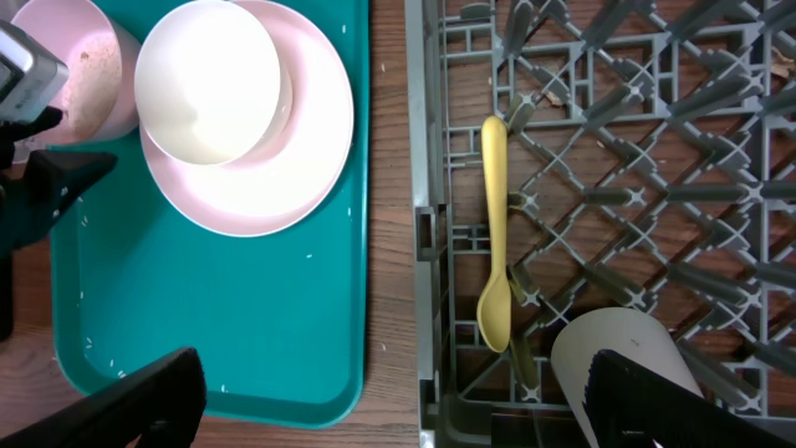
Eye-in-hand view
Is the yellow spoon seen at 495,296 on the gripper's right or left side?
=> Right
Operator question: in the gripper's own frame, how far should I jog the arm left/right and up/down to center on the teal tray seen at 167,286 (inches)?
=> Left 8.2 in, down 5.3 in
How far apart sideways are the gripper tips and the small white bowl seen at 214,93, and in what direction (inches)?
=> Left 6.1 in
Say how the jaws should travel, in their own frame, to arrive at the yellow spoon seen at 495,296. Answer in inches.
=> Right 2.5 in, down 3.2 in, forward 5.7 in
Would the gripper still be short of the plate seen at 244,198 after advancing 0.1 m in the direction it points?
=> Yes
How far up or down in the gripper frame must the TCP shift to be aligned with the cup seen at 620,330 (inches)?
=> Down 3.3 in
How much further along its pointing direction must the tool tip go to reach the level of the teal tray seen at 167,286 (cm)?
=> About 23.5 cm
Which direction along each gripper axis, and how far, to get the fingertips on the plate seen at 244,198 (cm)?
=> Left 12.9 cm, down 5.2 cm, forward 24.6 cm
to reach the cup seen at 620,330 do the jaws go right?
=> Yes
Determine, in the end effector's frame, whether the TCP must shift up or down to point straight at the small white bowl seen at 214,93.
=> Up
